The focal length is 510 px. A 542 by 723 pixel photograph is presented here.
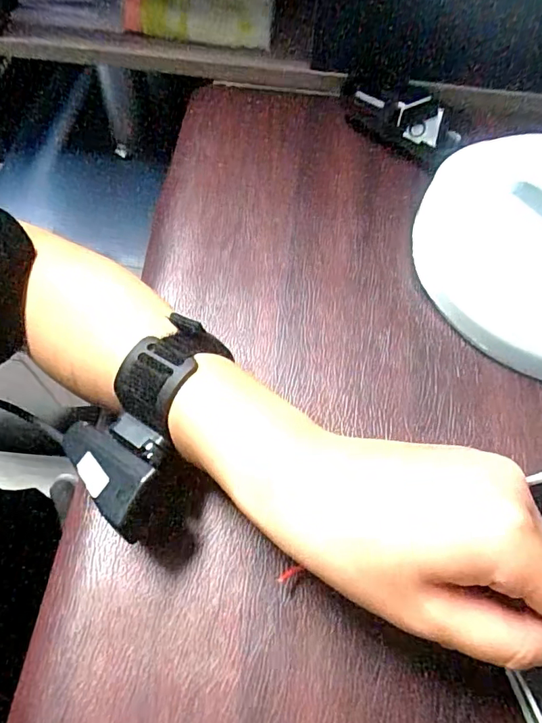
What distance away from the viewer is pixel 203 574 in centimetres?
27.1

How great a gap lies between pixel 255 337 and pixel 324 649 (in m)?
0.186

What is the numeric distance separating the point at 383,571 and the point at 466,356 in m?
0.203

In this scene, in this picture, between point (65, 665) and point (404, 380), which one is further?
point (404, 380)

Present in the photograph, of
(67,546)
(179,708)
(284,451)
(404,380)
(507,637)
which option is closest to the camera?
(507,637)

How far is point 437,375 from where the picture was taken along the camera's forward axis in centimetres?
33.5

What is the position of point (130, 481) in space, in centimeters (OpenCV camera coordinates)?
(-6.4, 5.4, 23.3)

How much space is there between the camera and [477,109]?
476 millimetres

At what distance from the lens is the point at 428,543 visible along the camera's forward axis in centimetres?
16.9

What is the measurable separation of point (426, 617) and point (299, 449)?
77mm

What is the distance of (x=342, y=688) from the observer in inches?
9.81

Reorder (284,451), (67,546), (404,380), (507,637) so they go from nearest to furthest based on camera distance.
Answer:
(507,637) → (284,451) → (67,546) → (404,380)

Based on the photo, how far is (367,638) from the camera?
0.845 ft

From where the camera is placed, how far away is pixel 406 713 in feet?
0.804

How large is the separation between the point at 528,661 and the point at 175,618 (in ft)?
0.539

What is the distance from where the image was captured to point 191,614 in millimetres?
262

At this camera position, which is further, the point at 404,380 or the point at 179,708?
the point at 404,380

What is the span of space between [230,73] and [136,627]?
0.458m

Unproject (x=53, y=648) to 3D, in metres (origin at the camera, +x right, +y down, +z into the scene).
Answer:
(-0.107, 0.141, 0.252)

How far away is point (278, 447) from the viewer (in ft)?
0.722

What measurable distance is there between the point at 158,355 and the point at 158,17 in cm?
41.5

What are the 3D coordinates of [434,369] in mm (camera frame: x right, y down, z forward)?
(107, 5, 336)

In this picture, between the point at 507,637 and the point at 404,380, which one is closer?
the point at 507,637
